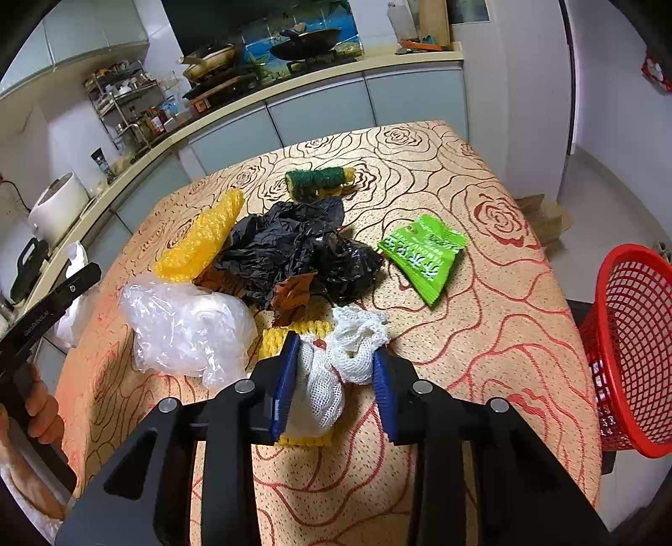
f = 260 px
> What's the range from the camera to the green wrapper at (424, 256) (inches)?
The range from the camera to the green wrapper at (424, 256) is 6 inches.
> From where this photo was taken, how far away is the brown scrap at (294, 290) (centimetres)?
The z-distance from the camera to the brown scrap at (294, 290) is 14 centimetres.
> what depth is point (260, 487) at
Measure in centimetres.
The camera is separated from point (260, 487) by 11 centimetres.
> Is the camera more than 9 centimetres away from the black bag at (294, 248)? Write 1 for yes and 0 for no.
1
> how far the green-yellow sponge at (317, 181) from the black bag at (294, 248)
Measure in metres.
The segment joining the green-yellow sponge at (317, 181) and the black bag at (294, 248) has a length of 0.11 metres.
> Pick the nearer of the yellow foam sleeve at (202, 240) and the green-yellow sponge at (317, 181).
Between the yellow foam sleeve at (202, 240) and the green-yellow sponge at (317, 181), the one closer to the camera is the yellow foam sleeve.
